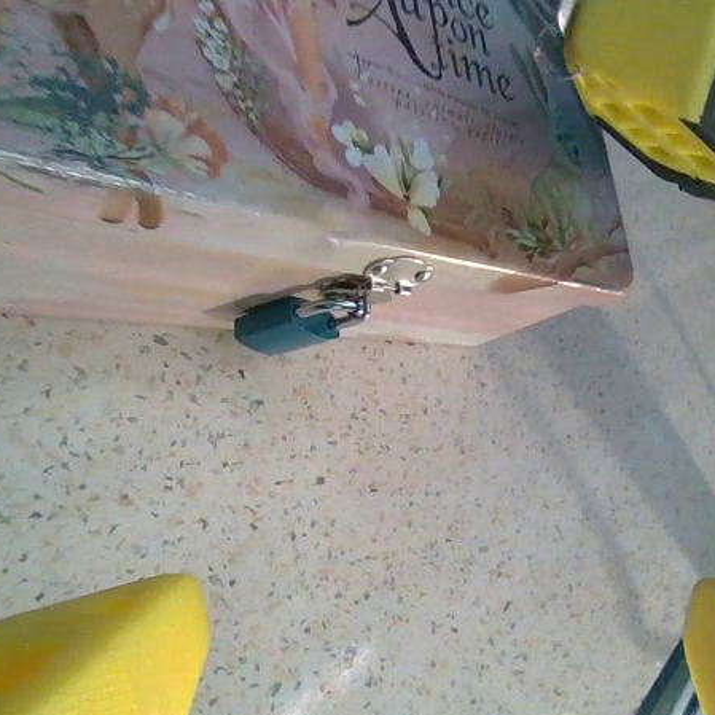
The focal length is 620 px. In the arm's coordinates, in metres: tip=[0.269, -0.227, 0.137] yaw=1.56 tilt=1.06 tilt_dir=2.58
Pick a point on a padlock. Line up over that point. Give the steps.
Padlock: at (296, 324)
Spot straight below the gripper: (150, 610)
Offset right in the image ≈ 0.013 m
Offset up in the image ≈ 0.081 m
Image right, in the arm's axes = (cos(yaw), sin(yaw)) = (cos(1.56), sin(1.56)) = (0.011, 1.000)
Image up, in the arm's axes = (-sin(yaw), cos(yaw)) = (-1.000, 0.011)
Move = offset right * image right + offset up * image up = 0.013 * (0.011, 1.000) + 0.081 * (-1.000, 0.011) = (-0.081, 0.014) m
Target = tip + move = (0.269, -0.227) + (-0.081, 0.014) = (0.188, -0.213) m
Length of the move = sqrt((-0.081)^2 + 0.014^2) = 0.082 m
Lined up already (within 0.02 m)? 0.082 >= 0.02, so no
